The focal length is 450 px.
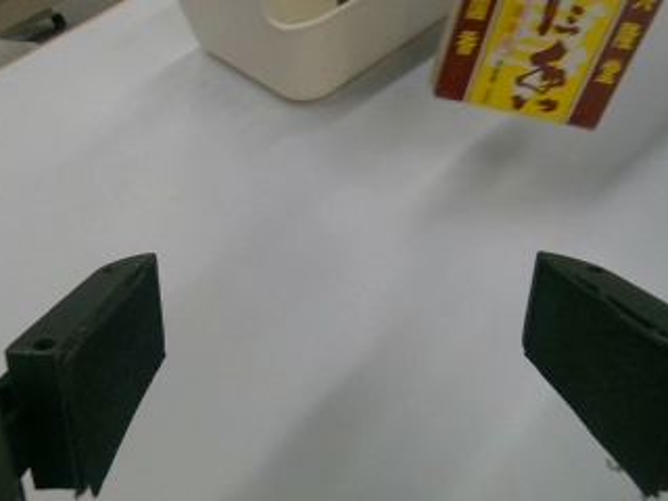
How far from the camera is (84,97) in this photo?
0.295m

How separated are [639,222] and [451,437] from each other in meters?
0.114

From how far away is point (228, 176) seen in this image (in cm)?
23.0

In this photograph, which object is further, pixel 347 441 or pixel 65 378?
pixel 347 441

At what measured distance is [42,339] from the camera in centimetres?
6.2

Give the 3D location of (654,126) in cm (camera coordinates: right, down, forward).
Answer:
(14.3, -5.6, 21.5)

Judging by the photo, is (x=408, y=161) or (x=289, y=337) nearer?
(x=289, y=337)

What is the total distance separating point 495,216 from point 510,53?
6.3 cm

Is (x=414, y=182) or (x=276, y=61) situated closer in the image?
(x=414, y=182)

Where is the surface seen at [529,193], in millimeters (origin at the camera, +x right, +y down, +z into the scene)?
(82, -24, 200)

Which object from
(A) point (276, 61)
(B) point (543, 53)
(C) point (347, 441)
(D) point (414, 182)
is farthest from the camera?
(A) point (276, 61)

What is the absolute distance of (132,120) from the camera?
271 millimetres

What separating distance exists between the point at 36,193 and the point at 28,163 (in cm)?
3.2

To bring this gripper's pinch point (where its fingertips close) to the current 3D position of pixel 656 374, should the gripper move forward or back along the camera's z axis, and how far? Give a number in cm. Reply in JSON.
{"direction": "back", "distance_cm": 4.3}

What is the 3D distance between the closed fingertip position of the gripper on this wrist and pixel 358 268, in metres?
0.074

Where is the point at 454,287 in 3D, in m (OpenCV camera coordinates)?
(0.045, 0.014, 0.178)

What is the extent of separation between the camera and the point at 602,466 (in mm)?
137

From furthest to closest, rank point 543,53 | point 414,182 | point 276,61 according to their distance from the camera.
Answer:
point 276,61 > point 414,182 > point 543,53

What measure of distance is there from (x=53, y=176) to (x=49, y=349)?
9.08 inches

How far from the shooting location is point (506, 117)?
0.230 meters

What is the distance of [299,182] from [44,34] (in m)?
2.032

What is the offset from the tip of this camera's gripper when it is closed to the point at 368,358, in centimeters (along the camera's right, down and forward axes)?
(1.2, 3.1, 5.0)

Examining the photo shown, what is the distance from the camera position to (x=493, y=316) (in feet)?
0.553

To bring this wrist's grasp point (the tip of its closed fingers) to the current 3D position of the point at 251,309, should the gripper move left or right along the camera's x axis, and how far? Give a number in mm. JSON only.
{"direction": "left", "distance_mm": 33}

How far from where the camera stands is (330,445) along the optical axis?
14.8 centimetres

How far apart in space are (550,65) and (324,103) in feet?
0.390

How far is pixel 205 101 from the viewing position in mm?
273
